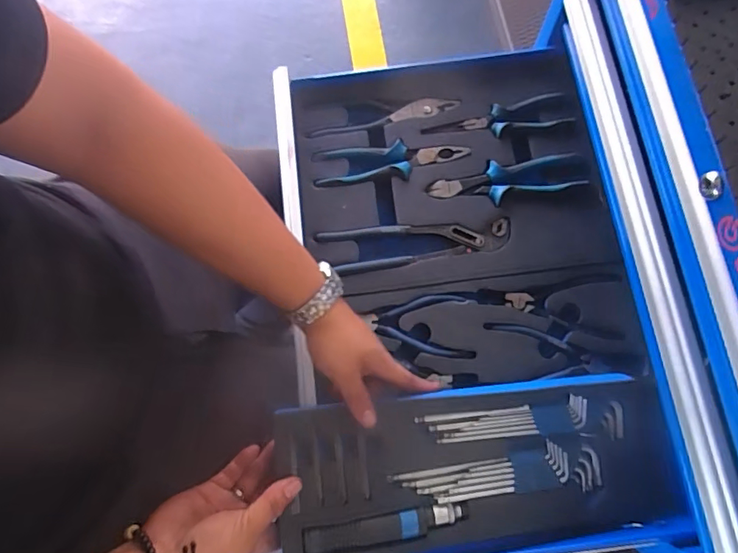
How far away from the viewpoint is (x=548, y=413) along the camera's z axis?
0.500 meters

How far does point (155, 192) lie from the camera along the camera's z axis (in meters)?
0.374

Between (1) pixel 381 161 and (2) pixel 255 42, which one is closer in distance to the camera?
(1) pixel 381 161

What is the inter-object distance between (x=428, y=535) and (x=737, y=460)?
0.956 feet

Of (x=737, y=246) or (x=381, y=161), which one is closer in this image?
(x=737, y=246)

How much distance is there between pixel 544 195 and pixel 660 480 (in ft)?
1.136

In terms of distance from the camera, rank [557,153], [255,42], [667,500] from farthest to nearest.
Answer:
[255,42]
[557,153]
[667,500]

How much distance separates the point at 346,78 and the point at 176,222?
0.360 metres

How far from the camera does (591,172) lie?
578 millimetres

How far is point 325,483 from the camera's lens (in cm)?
45.8

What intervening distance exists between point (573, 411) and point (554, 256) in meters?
0.181

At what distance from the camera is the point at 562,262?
56.9 centimetres

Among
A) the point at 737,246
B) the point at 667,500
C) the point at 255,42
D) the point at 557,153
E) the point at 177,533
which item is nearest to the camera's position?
the point at 737,246

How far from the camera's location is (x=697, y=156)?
365 millimetres

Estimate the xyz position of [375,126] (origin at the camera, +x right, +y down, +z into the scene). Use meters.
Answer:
(0.010, -0.200, 0.632)

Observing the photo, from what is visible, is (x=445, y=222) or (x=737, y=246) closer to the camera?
(x=737, y=246)

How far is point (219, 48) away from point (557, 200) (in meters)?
1.428

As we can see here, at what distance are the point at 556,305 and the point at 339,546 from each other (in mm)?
350

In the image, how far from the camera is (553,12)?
584 millimetres

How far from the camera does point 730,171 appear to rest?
336 millimetres

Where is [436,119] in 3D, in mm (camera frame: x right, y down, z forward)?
(90, -210, 628)

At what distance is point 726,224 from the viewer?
1.145 feet

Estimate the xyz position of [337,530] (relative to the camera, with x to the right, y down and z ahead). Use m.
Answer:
(-0.029, 0.238, 0.455)
